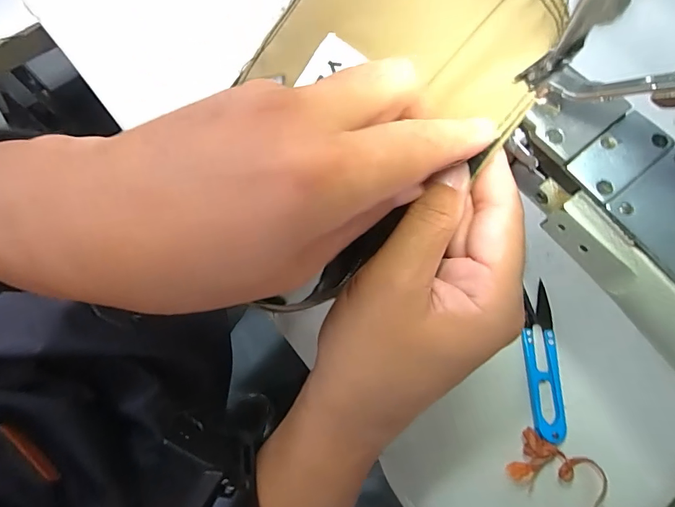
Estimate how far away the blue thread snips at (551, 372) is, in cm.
27.0
